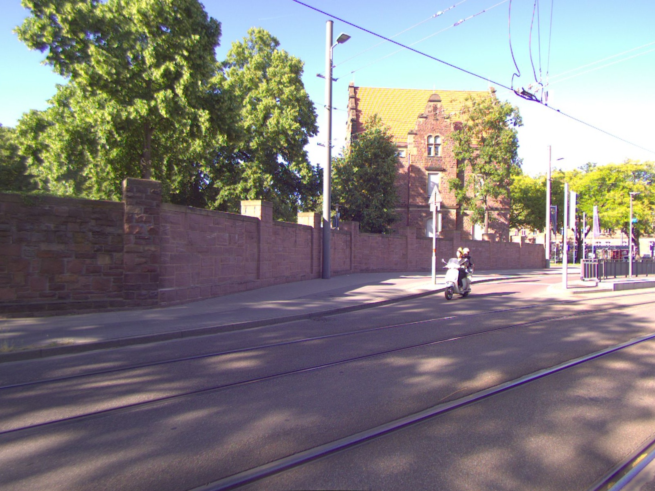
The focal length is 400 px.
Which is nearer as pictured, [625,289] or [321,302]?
[321,302]

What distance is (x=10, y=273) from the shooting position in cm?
775

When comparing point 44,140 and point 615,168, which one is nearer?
point 44,140

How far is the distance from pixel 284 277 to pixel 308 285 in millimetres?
1555

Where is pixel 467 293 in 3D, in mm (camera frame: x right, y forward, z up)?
(4649, 13366, -1546)

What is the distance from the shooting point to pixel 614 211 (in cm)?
4559

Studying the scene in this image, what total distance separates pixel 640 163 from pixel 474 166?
83.5 feet

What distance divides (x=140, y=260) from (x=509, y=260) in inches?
1206

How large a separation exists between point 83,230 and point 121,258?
2.98 feet

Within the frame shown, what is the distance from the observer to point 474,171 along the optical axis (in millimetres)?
44284

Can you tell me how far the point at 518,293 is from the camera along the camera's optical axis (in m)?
13.6

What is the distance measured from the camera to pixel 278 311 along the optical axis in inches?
344

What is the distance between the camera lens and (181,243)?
9.82 metres

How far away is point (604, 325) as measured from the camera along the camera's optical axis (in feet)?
26.7

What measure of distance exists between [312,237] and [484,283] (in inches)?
305

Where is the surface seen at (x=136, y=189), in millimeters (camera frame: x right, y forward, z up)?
(-4187, 8874, 1175)

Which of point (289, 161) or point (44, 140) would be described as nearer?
point (44, 140)

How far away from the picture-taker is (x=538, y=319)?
353 inches

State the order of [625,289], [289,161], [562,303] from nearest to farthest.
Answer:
[562,303], [625,289], [289,161]

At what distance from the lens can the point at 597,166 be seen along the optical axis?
5022cm

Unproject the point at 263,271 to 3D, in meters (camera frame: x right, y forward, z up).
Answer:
(-2.09, 13.14, -0.83)

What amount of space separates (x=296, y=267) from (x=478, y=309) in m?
7.38

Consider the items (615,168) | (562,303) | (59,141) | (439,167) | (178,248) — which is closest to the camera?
(178,248)
